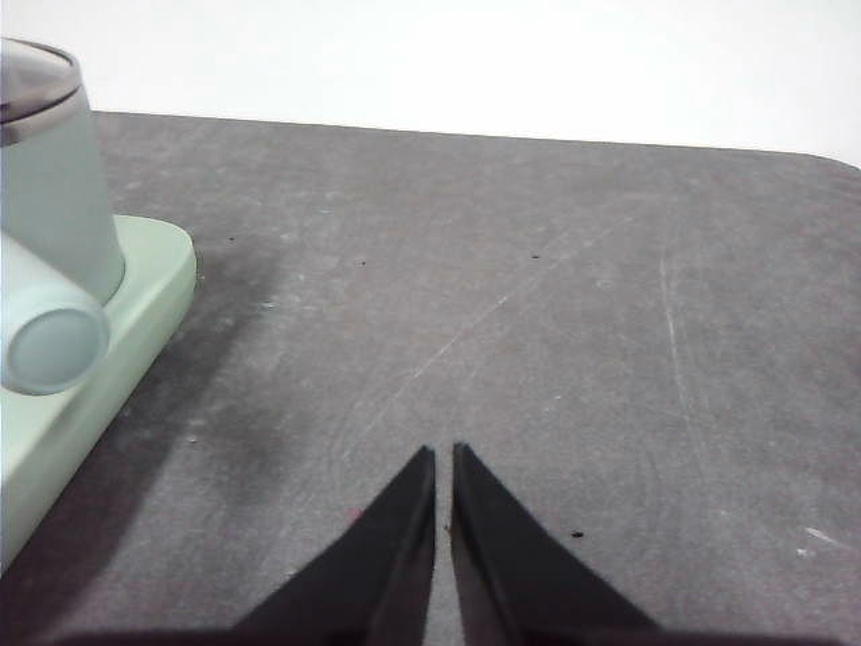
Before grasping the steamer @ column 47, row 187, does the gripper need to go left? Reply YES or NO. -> YES
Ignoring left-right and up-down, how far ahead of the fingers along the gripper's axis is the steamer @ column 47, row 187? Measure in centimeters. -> 12.6 cm
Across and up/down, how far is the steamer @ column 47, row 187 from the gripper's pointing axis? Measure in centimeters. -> 14.7 cm to the left, 3.6 cm up
